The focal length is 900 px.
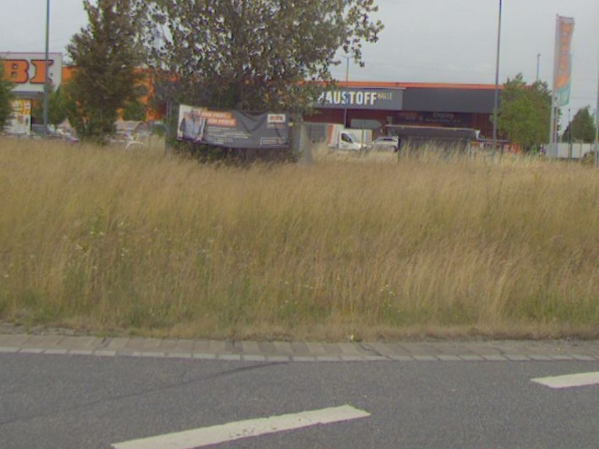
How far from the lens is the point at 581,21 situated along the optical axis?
56.7 meters

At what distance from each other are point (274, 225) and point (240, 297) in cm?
324

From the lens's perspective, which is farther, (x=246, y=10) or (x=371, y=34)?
(x=371, y=34)

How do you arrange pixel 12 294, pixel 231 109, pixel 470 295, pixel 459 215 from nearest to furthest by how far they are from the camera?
pixel 12 294
pixel 470 295
pixel 459 215
pixel 231 109

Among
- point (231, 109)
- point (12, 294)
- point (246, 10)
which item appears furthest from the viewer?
point (231, 109)

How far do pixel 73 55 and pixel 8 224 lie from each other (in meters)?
17.6

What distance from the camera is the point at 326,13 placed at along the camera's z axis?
27.0 meters

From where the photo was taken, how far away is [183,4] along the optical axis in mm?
23212

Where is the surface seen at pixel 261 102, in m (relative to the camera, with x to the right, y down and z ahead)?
(-1.08, -3.36, 25.39)

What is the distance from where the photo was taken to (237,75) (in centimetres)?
2397

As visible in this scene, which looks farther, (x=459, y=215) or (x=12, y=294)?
(x=459, y=215)

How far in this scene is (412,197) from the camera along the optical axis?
12952 mm

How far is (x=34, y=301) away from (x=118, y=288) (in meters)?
0.83

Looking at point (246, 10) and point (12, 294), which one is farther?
point (246, 10)

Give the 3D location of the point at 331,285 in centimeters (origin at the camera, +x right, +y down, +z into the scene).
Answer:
(30, 56, 884)

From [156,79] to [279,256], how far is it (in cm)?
1398

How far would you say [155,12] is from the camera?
24.4 meters

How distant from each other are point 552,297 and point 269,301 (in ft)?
8.55

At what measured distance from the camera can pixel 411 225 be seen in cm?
1193

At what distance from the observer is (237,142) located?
77.7ft

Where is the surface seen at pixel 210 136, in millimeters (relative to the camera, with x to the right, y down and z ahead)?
(-2379, -2236, 23638)

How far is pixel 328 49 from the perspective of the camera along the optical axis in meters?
25.1

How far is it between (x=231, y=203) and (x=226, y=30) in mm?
12980
